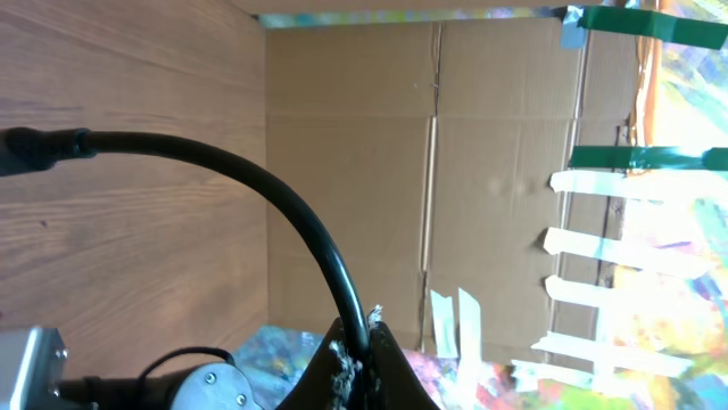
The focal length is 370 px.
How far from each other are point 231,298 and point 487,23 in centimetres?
84.9

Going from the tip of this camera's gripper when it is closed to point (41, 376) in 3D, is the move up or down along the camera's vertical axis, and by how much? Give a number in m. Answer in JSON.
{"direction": "down", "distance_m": 0.049}

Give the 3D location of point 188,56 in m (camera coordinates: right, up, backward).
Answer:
(-0.330, 0.278, -0.685)

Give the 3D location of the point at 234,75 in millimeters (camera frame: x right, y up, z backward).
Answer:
(-294, 293, -830)

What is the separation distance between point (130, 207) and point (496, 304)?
787 millimetres

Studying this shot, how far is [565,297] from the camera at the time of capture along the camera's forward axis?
0.839 metres

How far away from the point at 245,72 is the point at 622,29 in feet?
2.651

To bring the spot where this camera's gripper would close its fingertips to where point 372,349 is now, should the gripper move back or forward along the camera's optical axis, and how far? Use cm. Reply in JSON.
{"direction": "back", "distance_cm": 1.8}

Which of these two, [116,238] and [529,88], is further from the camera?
[529,88]

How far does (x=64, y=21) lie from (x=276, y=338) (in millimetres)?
892

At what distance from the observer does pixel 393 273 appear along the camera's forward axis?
3.091 ft

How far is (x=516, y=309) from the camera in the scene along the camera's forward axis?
0.873 metres

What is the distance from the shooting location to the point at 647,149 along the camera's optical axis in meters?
0.749

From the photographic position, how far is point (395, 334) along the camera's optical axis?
38.02 inches

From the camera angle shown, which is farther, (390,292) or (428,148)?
(390,292)

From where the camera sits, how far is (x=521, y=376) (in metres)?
0.898

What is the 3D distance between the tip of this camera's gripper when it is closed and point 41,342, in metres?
0.186

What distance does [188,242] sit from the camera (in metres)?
0.719

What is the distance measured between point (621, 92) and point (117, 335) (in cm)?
102.3

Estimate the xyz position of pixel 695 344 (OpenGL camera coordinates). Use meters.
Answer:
(0.713, -0.299, -0.790)

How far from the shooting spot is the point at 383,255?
94.1 centimetres

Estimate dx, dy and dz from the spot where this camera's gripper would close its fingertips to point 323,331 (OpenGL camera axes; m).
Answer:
(-0.114, -0.315, -0.926)

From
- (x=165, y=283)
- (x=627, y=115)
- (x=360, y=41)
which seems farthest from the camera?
(x=360, y=41)

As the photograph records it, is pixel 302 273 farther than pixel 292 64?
Yes

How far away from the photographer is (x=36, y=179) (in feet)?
1.479

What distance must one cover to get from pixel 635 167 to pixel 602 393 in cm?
52.6

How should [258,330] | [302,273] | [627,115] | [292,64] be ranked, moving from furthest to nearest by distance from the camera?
[258,330]
[302,273]
[292,64]
[627,115]
